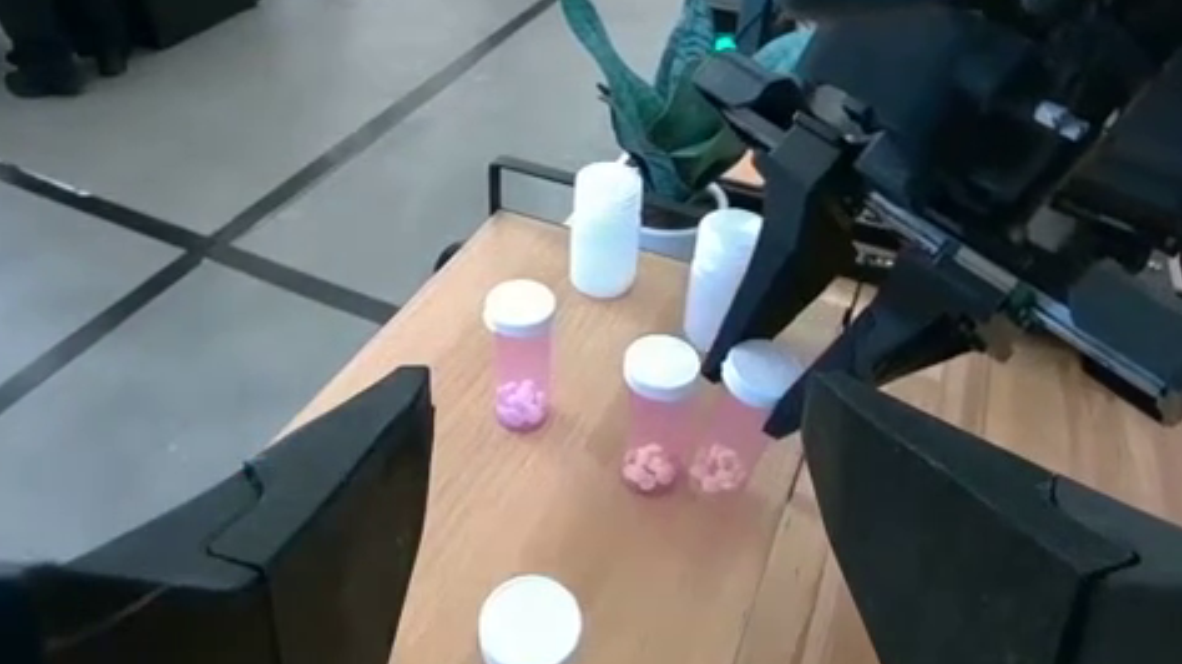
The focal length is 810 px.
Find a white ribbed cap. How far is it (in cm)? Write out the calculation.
Pixel: (764, 370)
Edges: (729, 352), (784, 391)
Span in the image = sqrt((784 - 729)**2 + (391 - 352)**2) = 67 px
Actual span ~ 2.3 cm
Depth = focal length * actual span / span in the image = 810 * 2.3 / 67 = 27.8 cm
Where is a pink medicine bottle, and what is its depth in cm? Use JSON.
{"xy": [519, 303], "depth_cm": 30.4}
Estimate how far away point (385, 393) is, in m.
0.095
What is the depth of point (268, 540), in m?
0.061
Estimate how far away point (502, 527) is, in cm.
29.4
